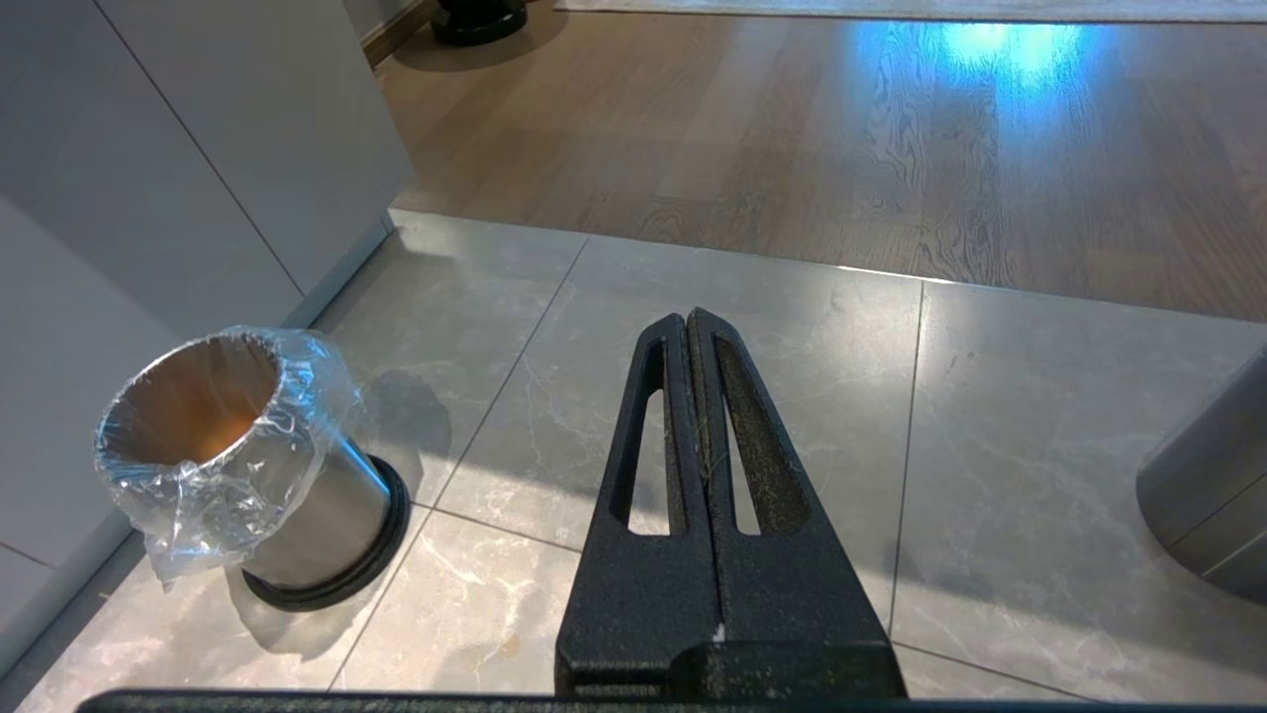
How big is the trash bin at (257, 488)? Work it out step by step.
Actual size ≈ 35.4 cm
Opposite edges: (185, 344), (316, 607)
Size in pixels = √((316 - 185)² + (607 - 344)²) = 294 px
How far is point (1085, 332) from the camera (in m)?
0.939
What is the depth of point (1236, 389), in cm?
64.1
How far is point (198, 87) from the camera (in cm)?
81.3
